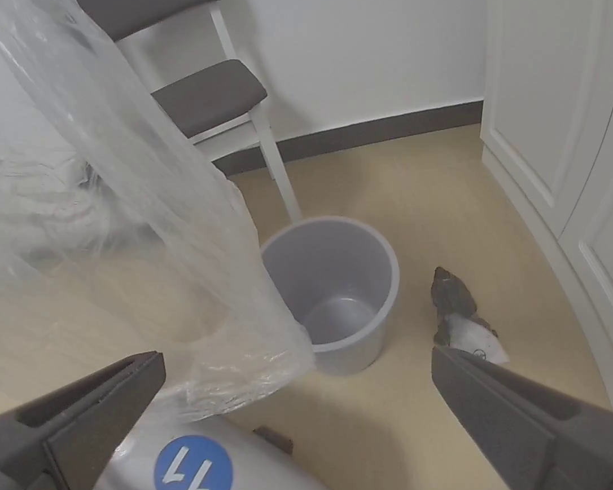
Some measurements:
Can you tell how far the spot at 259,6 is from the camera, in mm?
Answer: Looks like 637 mm.
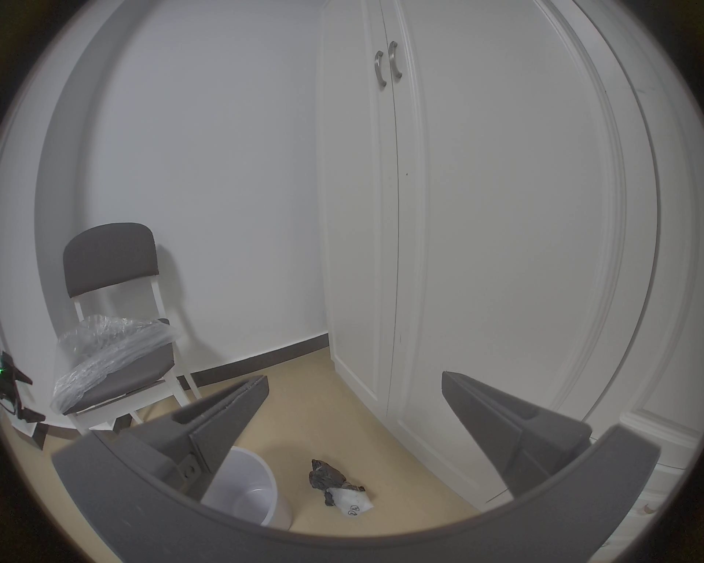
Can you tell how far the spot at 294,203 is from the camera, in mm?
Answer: Looks like 805 mm.
